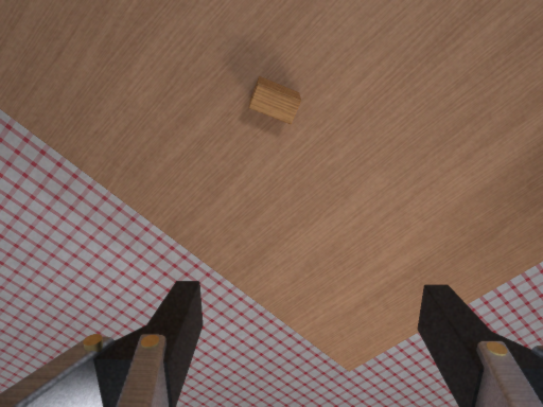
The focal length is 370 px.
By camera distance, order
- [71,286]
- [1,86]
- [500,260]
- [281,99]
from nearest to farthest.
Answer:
[281,99] → [1,86] → [500,260] → [71,286]

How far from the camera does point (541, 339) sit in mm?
1509

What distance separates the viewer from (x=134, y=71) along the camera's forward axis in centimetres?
41.5

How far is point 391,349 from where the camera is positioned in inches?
60.76

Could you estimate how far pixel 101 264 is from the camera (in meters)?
1.34

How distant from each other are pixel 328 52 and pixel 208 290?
115.0 centimetres

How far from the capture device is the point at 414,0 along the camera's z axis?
37.9 cm

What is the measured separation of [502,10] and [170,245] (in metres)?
1.14

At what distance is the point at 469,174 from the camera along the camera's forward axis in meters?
0.47

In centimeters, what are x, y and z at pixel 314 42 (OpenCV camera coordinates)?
(4.7, -17.5, 39.9)

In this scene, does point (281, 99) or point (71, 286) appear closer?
point (281, 99)

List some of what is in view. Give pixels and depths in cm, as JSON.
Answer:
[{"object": "block", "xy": [275, 100], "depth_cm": 38.7}]

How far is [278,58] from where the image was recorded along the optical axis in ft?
1.33

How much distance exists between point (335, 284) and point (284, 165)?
0.21 metres

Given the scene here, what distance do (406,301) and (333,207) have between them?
21.5 cm

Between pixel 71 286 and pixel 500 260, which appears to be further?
pixel 71 286

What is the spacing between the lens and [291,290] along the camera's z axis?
57.2 centimetres

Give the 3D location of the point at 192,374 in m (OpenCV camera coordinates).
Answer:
(-0.352, 0.764, 1.634)
